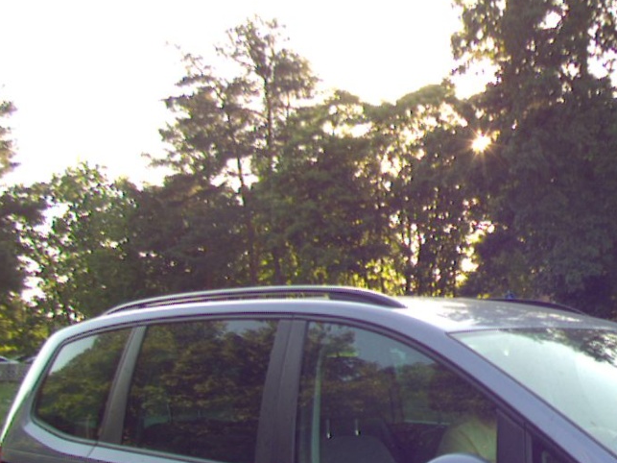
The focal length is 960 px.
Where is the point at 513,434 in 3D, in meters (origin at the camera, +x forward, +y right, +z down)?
(4.15, 0.92, 0.88)

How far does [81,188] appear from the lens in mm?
77926

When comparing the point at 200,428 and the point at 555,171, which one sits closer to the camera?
the point at 200,428

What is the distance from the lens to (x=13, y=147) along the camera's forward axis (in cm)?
5061

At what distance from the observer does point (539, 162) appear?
921 inches

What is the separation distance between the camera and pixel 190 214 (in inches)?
2386

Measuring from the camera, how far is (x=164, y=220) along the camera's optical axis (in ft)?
204

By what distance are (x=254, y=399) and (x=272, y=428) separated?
213mm

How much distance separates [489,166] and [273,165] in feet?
101

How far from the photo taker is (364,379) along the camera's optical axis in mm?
4124

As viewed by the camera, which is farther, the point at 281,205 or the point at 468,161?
the point at 281,205

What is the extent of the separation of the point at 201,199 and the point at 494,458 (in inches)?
2166

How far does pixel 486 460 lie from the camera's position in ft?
13.7

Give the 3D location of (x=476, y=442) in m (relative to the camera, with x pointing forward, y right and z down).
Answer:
(4.11, 0.74, 0.90)

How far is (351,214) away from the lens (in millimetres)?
52810

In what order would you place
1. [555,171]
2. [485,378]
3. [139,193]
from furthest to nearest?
[139,193]
[555,171]
[485,378]

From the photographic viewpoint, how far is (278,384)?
12.0ft

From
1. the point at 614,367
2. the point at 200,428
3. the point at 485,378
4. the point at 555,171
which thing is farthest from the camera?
the point at 555,171

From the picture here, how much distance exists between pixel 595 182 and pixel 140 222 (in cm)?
4733

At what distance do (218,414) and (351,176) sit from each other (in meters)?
50.8

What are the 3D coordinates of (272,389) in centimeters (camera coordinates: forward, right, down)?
(365, -13, 58)

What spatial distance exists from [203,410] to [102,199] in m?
71.8
